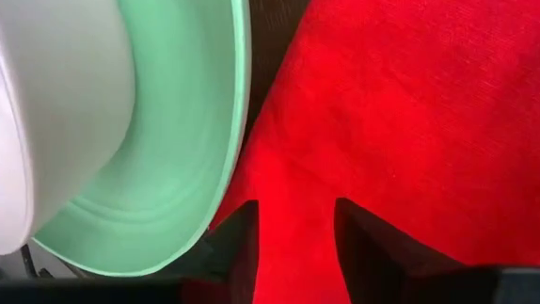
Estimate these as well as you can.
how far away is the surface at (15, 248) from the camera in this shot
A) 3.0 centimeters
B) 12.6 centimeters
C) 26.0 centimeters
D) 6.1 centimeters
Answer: B
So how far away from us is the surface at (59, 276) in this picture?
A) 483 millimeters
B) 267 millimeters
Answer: B
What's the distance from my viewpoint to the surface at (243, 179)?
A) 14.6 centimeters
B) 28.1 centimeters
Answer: A
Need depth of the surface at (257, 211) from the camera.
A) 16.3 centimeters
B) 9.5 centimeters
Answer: B
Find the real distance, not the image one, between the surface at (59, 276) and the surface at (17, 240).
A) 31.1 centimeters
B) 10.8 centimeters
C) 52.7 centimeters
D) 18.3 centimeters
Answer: D
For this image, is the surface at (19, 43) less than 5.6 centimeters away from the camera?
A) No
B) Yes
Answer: A
